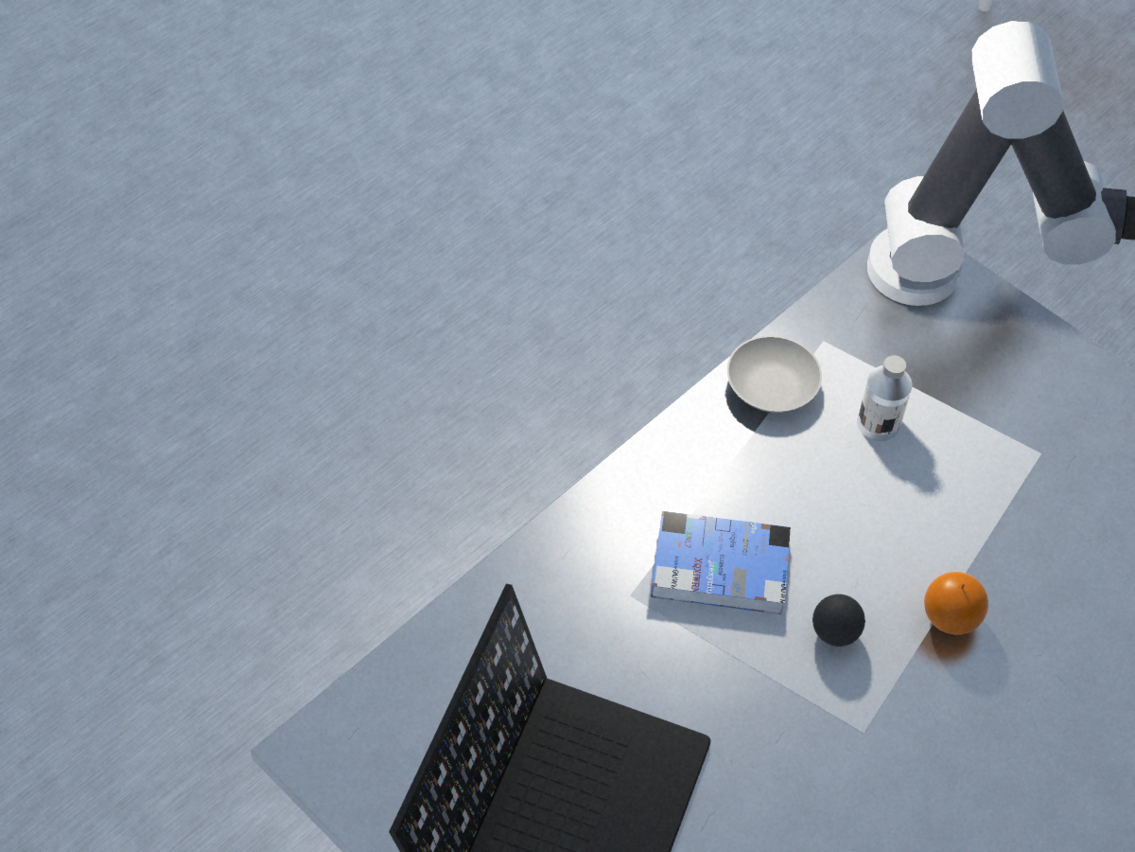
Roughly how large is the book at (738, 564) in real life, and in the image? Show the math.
Actual span: about 17.1 cm
Opposite edges: (657, 554), (786, 570)
Span in pixels = sqrt((786 - 657)^2 + (570 - 554)^2) = 130 px
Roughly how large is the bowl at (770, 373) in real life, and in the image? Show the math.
Actual span: about 13.3 cm
Opposite edges: (727, 373), (821, 373)
Span in pixels = 821 - 727 = 94 px
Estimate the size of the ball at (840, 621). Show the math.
Actual span: about 6.5 cm
Opposite edges: (820, 601), (857, 638)
Span in pixels = sqrt((857 - 820)^2 + (638 - 601)^2) = 52 px
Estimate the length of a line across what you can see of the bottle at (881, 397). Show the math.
Actual span: about 5.9 cm
Opposite edges: (864, 392), (906, 404)
Span in pixels = sqrt((906 - 864)^2 + (404 - 392)^2) = 44 px
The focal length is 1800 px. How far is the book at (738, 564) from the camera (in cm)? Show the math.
Depth = focal length * actual span / span in pixels = 1800 * 17.1 / 130 = 236.8 cm
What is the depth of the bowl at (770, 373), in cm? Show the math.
Depth = focal length * actual span / span in pixels = 1800 * 13.3 / 94 = 254.7 cm
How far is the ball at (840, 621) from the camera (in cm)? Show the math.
Depth = focal length * actual span / span in pixels = 1800 * 6.5 / 52 = 225.0 cm
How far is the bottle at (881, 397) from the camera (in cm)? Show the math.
Depth = focal length * actual span / span in pixels = 1800 * 5.9 / 44 = 241.4 cm
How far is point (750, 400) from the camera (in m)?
2.544
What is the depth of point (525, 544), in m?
2.409
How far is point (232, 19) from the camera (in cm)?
394.7
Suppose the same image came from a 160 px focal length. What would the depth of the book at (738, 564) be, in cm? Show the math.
Depth = focal length * actual span / span in pixels = 160 * 17.1 / 130 = 21.0 cm
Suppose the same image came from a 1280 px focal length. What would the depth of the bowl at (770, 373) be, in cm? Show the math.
Depth = focal length * actual span / span in pixels = 1280 * 13.3 / 94 = 181.1 cm
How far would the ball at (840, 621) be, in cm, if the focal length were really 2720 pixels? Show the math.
Depth = focal length * actual span / span in pixels = 2720 * 6.5 / 52 = 340.0 cm
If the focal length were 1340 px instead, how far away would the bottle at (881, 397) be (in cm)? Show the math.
Depth = focal length * actual span / span in pixels = 1340 * 5.9 / 44 = 179.7 cm
